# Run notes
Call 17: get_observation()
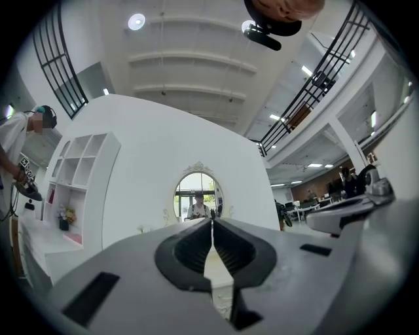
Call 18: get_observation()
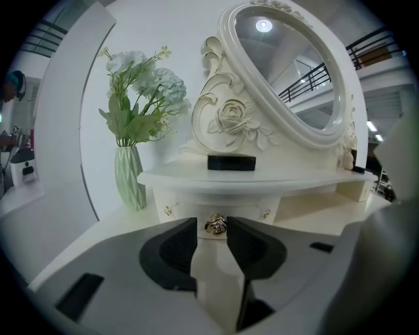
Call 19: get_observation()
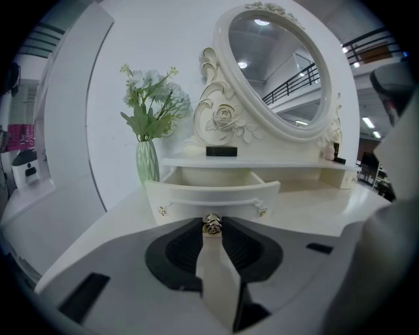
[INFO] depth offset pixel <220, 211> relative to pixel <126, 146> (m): -0.21
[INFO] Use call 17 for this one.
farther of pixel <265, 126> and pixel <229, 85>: pixel <265, 126>
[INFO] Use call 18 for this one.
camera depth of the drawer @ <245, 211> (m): 0.10
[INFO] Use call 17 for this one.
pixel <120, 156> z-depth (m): 0.90
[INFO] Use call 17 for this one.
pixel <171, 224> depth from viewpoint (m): 0.70
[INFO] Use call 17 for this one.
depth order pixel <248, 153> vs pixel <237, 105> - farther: pixel <237, 105>
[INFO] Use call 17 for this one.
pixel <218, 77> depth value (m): 3.46
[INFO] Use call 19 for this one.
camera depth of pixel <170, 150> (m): 0.32
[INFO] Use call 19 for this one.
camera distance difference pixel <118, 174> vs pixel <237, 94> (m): 0.13
